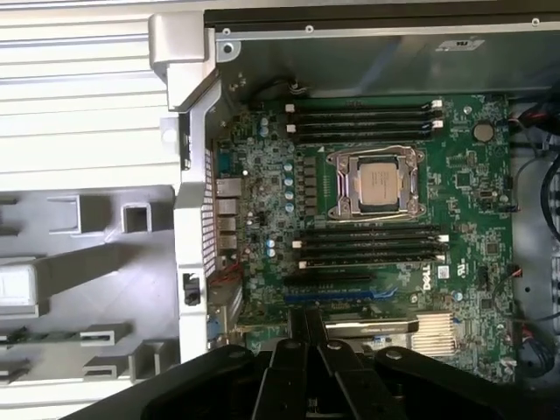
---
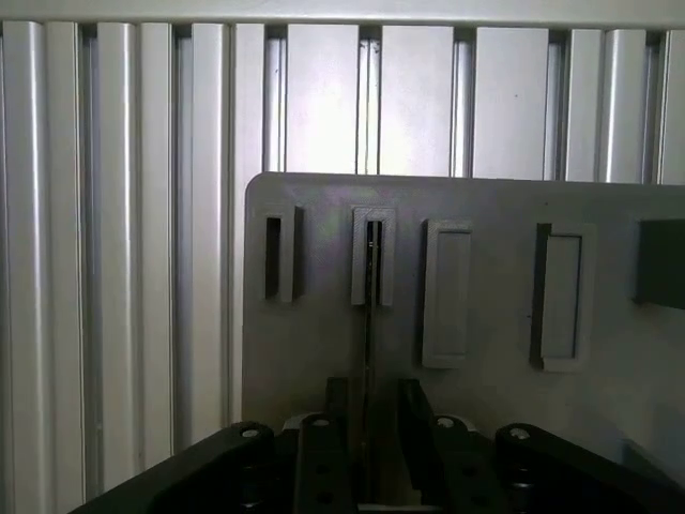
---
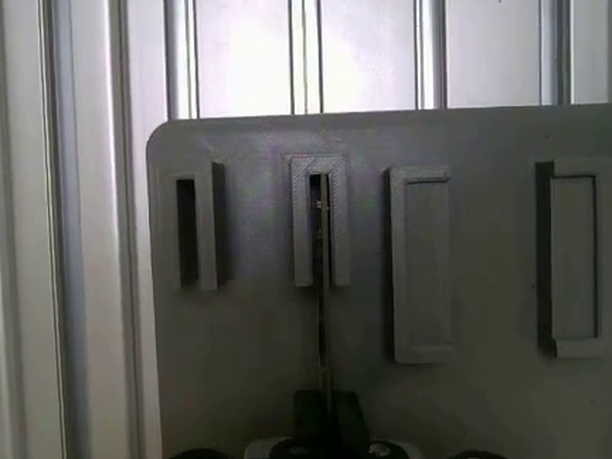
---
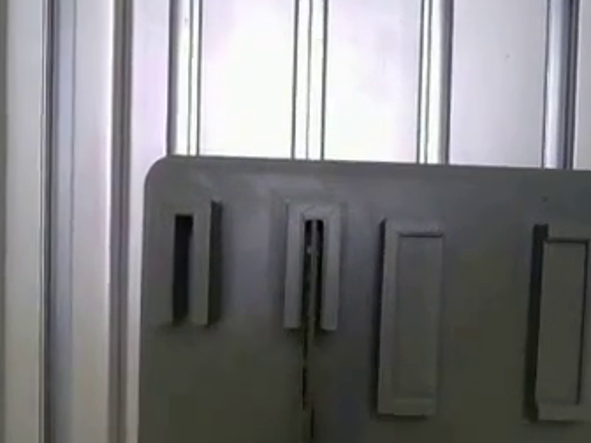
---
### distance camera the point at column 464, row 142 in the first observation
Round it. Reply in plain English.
0.35 m from the camera.

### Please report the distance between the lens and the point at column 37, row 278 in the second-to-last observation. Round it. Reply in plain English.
Roughly 0.18 m.

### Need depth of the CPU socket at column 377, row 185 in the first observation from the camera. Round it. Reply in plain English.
I'd say 0.35 m.

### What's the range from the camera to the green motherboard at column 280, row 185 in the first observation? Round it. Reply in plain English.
About 0.36 m.

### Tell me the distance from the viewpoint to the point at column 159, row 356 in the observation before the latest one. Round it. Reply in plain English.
0.17 m.

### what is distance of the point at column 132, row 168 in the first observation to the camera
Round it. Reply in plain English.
I'd estimate 0.38 m.

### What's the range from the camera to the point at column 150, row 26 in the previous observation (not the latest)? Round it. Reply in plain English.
About 0.18 m.

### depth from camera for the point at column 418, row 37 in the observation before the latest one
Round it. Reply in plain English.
I'd say 0.18 m.

